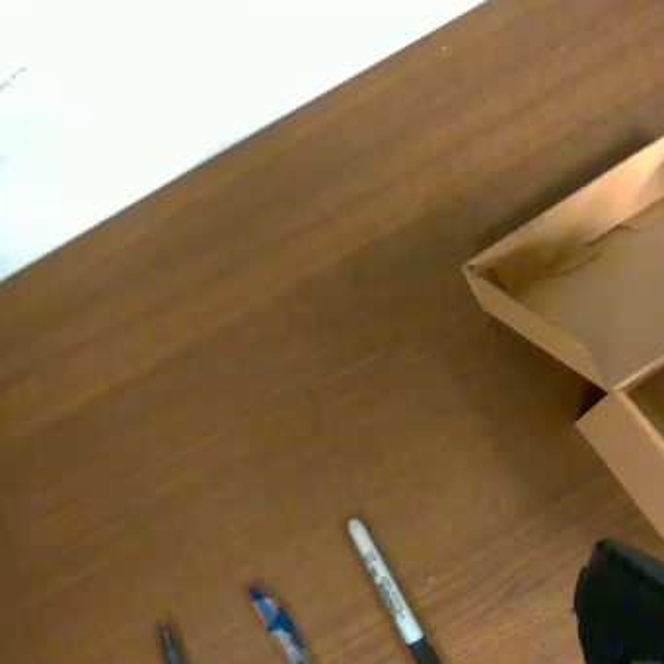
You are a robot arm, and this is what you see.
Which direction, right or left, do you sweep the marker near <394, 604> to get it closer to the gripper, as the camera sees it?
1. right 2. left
2. left
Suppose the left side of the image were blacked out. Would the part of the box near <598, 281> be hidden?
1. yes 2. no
2. no
